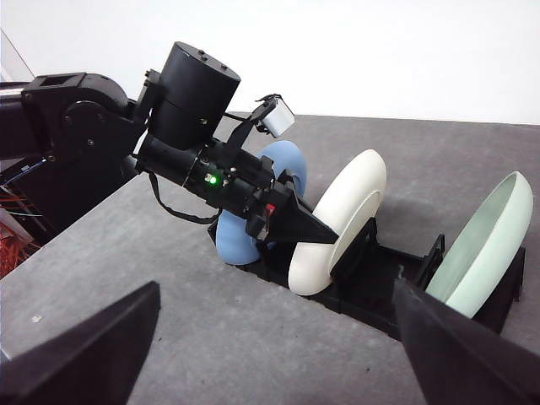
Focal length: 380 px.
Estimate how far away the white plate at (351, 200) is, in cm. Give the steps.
True size ~ 18.7 cm
Edges: (293, 291), (380, 156)
Size in the image = sqrt((380 - 293)**2 + (291 - 156)**2) = 161 px
Depth = focal length * true size / size in the image = 380 * 18.7 / 161 = 44.1 cm
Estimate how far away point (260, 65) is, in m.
0.947
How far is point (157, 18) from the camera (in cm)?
104.3
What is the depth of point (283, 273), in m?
0.549
